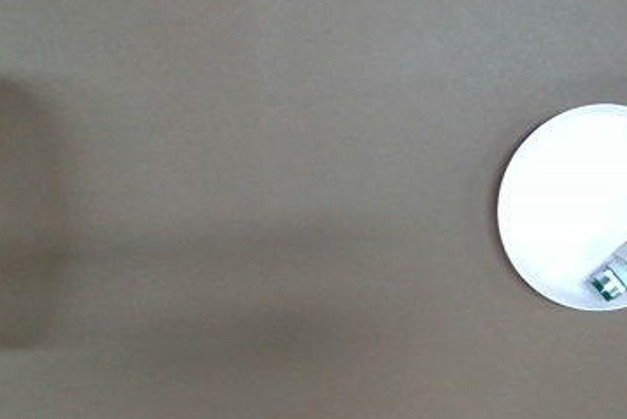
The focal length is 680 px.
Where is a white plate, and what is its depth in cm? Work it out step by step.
Location: (603, 174)
Edge pixels: (601, 106), (601, 309)
Apparent span = 309 − 106 = 203 px
Actual span ≈ 18.2 cm
Depth = focal length × actual span ÷ apparent span = 680 × 18.2 ÷ 203 = 61.0 cm
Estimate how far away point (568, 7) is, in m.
0.596
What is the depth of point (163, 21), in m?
0.601
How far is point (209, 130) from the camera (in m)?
0.612
